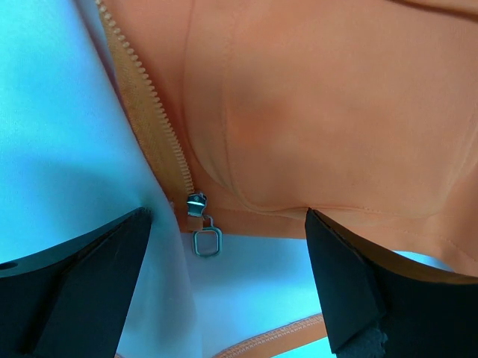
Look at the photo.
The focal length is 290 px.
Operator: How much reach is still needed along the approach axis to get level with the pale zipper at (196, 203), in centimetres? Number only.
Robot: 0.9
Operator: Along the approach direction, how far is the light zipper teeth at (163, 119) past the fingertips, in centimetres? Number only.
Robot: 2.7
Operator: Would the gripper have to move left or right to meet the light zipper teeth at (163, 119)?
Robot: left
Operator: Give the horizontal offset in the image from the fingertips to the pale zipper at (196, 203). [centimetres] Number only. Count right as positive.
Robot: -1.6
